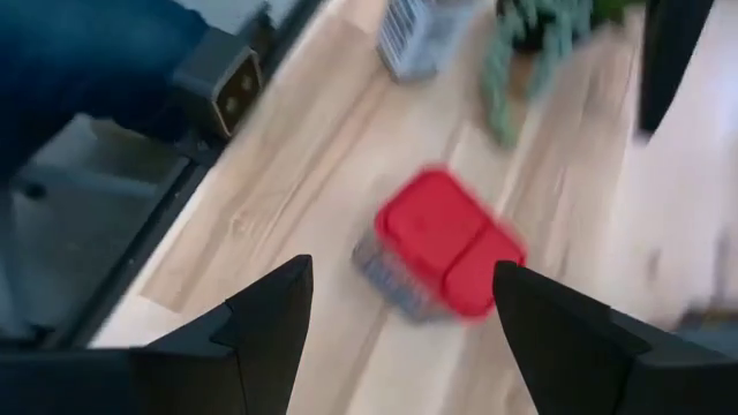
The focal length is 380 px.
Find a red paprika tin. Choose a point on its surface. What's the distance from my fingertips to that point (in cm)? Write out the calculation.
Where the fingertips would meet: pixel (407, 274), depth: about 10.9 cm
Red paprika tin: pixel (429, 251), depth: about 15.8 cm
Ahead = object depth - fingertip depth = 15.8 - 10.9 = 4.9 cm
Right of the fingertips: about 1.4 cm
Down from the fingertips: about -0.1 cm
Total distance = sqrt(ahead^2 + right^2 + down^2) = sqrt(4.9^2 + 1.4^2 + (-0.1)^2) = 5.1 cm
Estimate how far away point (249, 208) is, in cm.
23.3
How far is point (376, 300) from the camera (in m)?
0.231
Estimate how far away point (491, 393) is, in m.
0.226
